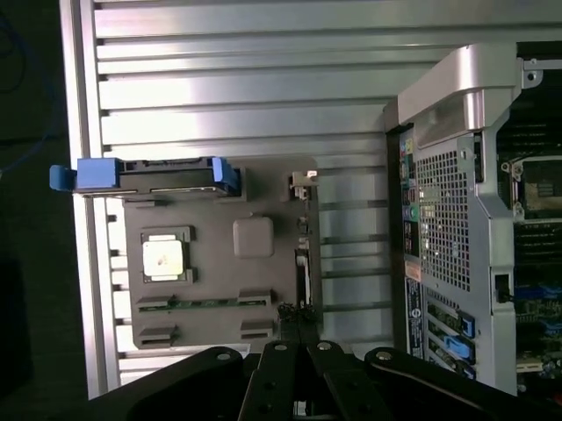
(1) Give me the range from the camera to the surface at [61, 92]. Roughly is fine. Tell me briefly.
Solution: 1.22 metres from the camera.
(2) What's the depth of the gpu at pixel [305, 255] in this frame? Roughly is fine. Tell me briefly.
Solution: Approximately 0.32 metres.
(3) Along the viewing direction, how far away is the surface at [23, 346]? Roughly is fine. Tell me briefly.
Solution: Maybe 1.25 metres.
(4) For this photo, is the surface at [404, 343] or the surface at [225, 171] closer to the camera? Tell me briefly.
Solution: I'd say the surface at [225, 171].
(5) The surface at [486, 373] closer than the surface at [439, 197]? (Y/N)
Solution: Y.
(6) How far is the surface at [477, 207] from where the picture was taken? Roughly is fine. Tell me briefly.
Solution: Roughly 0.25 metres.
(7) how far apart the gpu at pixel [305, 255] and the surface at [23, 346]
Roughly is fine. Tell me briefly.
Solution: About 1.41 metres.
